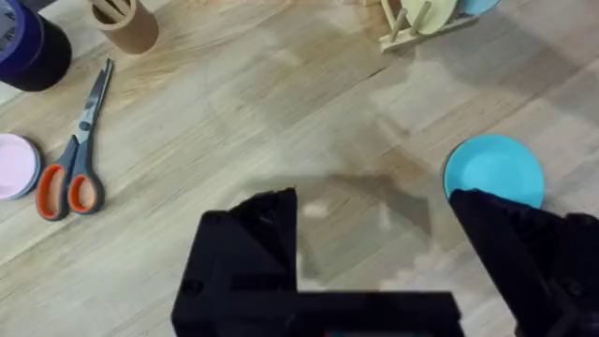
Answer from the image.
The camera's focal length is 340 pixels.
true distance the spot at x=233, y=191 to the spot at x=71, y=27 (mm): 309
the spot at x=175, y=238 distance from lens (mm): 410
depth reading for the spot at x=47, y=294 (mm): 405
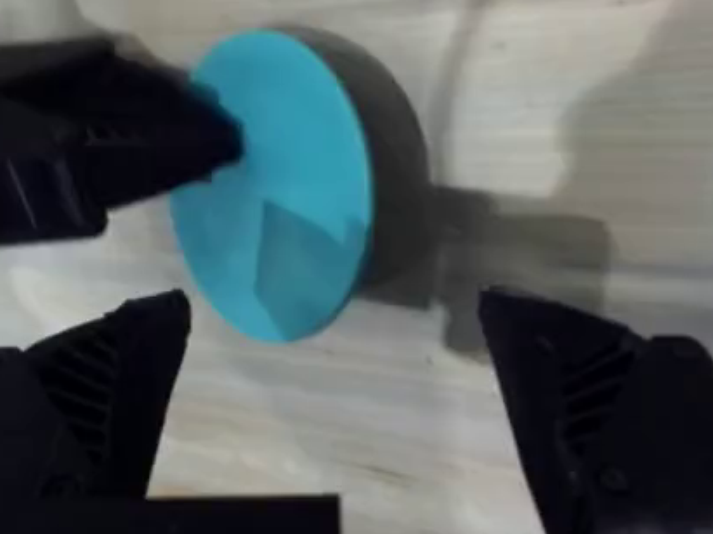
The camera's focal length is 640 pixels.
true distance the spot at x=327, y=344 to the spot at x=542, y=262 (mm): 102
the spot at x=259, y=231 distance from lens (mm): 249
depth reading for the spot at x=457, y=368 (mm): 263
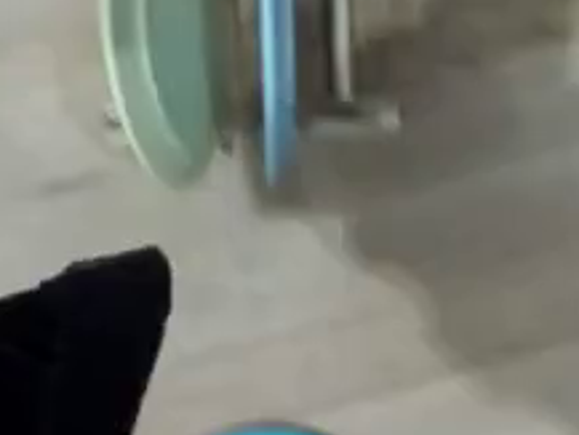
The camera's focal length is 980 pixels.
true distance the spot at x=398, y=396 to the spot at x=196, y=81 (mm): 192
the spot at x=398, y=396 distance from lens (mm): 450
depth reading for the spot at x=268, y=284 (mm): 448
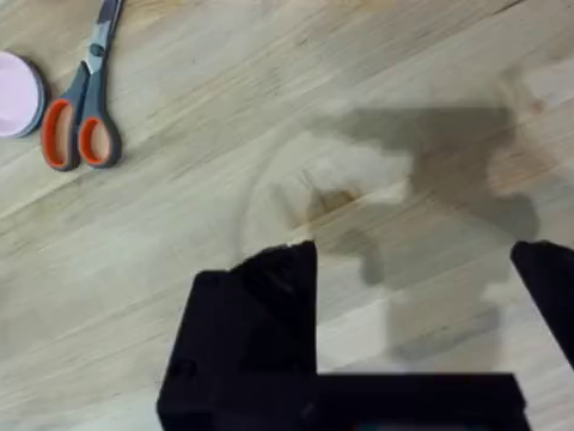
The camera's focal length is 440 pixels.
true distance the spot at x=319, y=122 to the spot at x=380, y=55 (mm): 77
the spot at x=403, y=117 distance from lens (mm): 374
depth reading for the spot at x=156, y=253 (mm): 436
